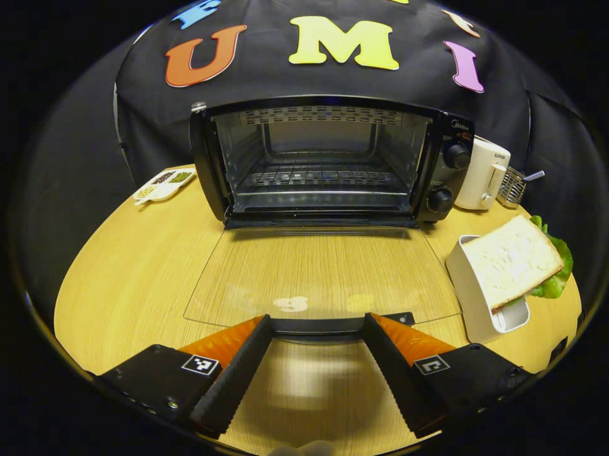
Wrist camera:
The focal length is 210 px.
1. Could you estimate how far the electric oven located at <329, 161> is from the camera? In centimetres, please.
35.8 cm
2. Could you estimate how far the white holder located at <478, 297> is from the camera? In centimetres, please.
12.0 cm
3. Could you estimate how far the spot at pixel <220, 131> is from the camera? In centimetres, please.
19.0 cm
